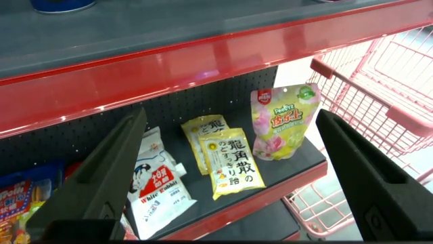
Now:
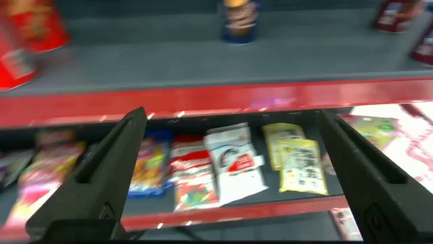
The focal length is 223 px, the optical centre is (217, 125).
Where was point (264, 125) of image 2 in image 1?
[182, 124]
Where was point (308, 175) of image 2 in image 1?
[240, 170]
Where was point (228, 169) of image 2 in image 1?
[141, 193]
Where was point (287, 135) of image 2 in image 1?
[210, 129]
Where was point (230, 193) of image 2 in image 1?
[150, 224]
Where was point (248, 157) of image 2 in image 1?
[166, 169]
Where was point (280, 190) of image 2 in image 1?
[214, 198]
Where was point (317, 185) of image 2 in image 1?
[253, 178]
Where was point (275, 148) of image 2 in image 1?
[199, 148]
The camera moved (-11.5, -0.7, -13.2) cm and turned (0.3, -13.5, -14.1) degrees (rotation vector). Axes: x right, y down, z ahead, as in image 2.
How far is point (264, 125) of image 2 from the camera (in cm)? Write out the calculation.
In image 1: (182, 124)
Lens distortion: small
Corrected for the turn = (182, 124) rotated by (-0.3, 13.5, 14.1) degrees = (235, 123)
Disparity in x = 235 - 264 = -29 px
Pixels from centre = 235 - 217 = 18 px
Depth = (focal length · move right - pixels from centre · move ahead) / disparity = (223 · (-11.5) - 18 · (-13.2)) / (-29) = (-2564.5 - (-237.6)) / (-29) = -2326.9 / (-29) = 80.2 cm
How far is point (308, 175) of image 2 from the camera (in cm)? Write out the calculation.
In image 1: (240, 170)
Lens distortion: small
Corrected for the turn = (240, 170) rotated by (-0.3, 13.5, 14.1) degrees = (282, 185)
Disparity in x = 282 - 308 = -26 px
Pixels from centre = 282 - 217 = 65 px
Depth = (focal length · move right - pixels from centre · move ahead) / disparity = (223 · (-11.5) - 65 · (-13.2)) / (-26) = (-2564.5 - (-858)) / (-26) = -1706.5 / (-26) = 65.6 cm
